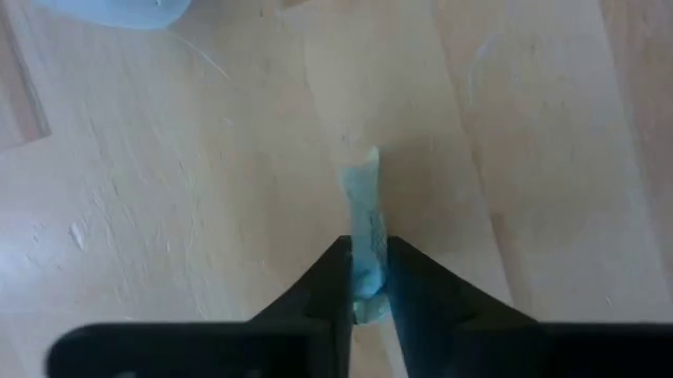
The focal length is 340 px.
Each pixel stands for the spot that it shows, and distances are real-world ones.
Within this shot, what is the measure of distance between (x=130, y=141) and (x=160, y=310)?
0.06 m

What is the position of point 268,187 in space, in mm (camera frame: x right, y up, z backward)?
(-23, 2, -112)

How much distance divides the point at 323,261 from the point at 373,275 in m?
0.02

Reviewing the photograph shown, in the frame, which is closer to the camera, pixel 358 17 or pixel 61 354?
pixel 61 354

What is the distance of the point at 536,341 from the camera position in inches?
1.46

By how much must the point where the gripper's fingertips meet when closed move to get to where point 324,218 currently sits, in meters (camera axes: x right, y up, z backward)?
(-0.015, 0.010, -0.002)

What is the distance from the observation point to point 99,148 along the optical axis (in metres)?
0.12

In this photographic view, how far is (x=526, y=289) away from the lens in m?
0.11

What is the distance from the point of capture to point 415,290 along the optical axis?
0.08 m

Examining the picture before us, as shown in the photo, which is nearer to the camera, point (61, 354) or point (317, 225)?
point (61, 354)

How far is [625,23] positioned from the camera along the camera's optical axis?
3.92 inches

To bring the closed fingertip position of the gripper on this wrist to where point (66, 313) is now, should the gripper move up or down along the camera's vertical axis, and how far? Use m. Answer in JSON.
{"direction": "down", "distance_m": 0.025}

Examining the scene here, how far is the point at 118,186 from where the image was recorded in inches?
4.54

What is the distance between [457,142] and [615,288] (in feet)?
0.23

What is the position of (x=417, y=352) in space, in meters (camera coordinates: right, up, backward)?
(0.018, -0.036, -0.076)

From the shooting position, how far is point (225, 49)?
10.8cm

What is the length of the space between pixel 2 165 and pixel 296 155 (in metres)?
0.10

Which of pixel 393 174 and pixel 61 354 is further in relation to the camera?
pixel 393 174

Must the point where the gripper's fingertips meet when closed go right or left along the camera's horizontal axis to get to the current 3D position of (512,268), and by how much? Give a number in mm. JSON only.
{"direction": "right", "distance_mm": 45}

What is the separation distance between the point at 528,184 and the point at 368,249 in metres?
0.06

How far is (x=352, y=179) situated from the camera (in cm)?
10.9

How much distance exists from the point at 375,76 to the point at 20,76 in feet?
0.39

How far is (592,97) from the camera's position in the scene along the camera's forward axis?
0.335 feet

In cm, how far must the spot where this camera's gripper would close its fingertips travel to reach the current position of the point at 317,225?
2.0

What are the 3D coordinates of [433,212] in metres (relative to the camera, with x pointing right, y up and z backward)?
(0.030, -0.006, -0.108)
